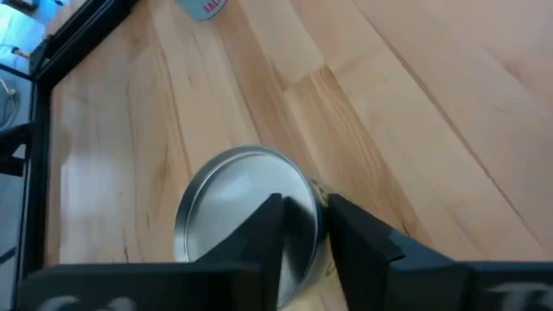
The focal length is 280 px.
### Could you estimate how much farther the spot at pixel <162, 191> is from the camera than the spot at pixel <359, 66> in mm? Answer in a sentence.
Compared with the spot at pixel <359, 66>, the spot at pixel <162, 191> is farther from the lens by 62 millimeters.

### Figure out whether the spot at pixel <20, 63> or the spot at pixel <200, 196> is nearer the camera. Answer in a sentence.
Measured from the camera, the closer of the spot at pixel <200, 196> and the spot at pixel <20, 63> is the spot at pixel <200, 196>.

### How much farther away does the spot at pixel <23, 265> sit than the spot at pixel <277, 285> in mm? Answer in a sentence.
The range offset of the spot at pixel <23, 265> beyond the spot at pixel <277, 285> is 237 millimeters.

